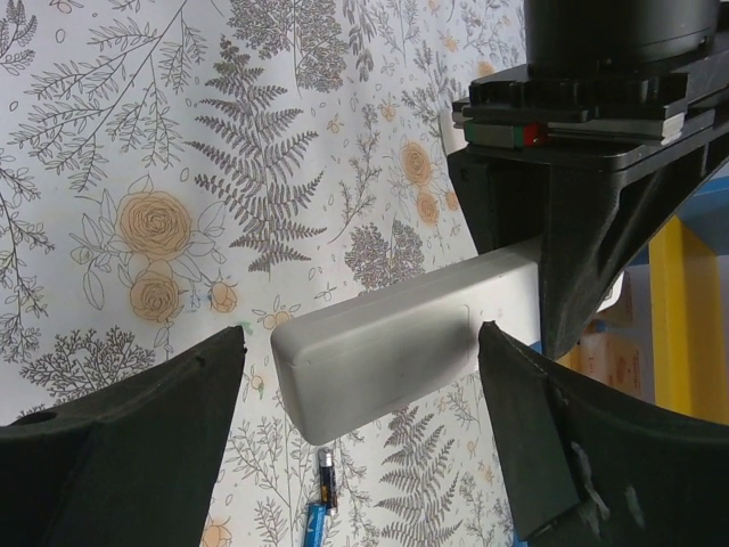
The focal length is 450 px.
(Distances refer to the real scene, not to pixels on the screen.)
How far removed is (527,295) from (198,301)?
18.9 cm

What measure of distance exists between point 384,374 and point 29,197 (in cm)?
19.9

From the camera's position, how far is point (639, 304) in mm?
546

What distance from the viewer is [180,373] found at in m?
0.100

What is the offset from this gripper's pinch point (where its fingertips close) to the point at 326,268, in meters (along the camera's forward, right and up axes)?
(0.179, -0.027, 0.027)

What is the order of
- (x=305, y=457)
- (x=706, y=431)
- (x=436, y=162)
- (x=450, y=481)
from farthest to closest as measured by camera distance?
(x=436, y=162)
(x=450, y=481)
(x=305, y=457)
(x=706, y=431)

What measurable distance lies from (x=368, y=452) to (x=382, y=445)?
0.049ft

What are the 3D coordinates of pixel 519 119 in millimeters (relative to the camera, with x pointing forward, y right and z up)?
(142, 49, 51)

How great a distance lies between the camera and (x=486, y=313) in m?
0.151

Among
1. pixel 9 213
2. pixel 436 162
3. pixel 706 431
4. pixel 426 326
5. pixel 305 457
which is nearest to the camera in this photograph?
pixel 706 431

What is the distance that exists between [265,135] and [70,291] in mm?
156

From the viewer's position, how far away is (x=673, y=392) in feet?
1.240

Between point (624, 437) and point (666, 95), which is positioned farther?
point (666, 95)

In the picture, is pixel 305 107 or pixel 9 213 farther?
pixel 305 107

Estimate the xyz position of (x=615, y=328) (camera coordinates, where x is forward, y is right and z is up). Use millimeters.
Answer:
(500, 282, -56)

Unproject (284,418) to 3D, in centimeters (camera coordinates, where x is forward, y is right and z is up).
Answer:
(29.3, -5.3, -9.2)

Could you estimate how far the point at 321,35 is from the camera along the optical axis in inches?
13.75

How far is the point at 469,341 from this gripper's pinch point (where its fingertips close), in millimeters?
37

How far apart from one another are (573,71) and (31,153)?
243mm

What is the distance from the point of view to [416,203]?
0.400 meters

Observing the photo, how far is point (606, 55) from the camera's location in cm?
13.3

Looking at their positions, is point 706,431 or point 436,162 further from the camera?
point 436,162

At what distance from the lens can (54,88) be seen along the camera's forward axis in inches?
8.94

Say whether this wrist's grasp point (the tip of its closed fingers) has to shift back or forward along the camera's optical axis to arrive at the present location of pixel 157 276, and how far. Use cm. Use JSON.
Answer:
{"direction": "forward", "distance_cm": 10.2}

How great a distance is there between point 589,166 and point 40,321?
0.794 ft

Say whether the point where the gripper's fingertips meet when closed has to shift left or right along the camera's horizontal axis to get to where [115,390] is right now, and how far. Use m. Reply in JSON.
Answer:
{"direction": "left", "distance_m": 0.049}

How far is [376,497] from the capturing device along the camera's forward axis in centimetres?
33.6
